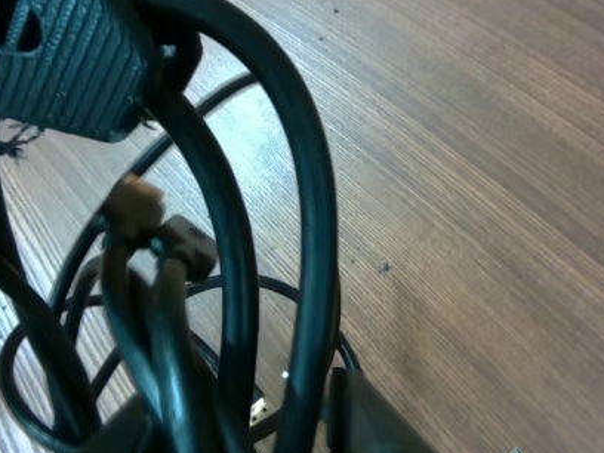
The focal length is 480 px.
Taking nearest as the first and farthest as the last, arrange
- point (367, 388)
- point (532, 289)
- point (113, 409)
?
point (367, 388), point (532, 289), point (113, 409)

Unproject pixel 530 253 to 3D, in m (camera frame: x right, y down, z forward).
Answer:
(0.146, 0.017, 0.322)

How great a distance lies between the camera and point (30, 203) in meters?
0.402

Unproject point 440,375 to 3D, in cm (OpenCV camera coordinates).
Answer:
(8.5, 9.2, 30.9)

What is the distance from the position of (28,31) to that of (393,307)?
294mm

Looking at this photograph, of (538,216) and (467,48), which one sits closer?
(538,216)

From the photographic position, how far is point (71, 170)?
40.4cm

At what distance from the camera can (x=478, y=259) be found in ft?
1.069

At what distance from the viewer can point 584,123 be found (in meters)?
0.342

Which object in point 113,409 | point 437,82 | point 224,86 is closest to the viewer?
point 113,409

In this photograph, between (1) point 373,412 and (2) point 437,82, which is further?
(2) point 437,82

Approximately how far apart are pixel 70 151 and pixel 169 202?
116mm

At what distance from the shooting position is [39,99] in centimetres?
6.3

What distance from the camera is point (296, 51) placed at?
0.402 metres

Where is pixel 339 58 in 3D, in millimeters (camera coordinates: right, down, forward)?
(30, -137, 392)

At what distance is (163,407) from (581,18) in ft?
1.353

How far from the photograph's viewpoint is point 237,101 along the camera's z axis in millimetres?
396

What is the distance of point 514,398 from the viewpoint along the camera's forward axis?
29.8 centimetres

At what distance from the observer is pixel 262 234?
0.356 m

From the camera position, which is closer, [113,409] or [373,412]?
[373,412]

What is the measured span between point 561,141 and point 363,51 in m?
0.160

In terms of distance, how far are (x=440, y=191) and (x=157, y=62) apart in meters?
0.303

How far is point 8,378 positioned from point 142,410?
0.352 metres
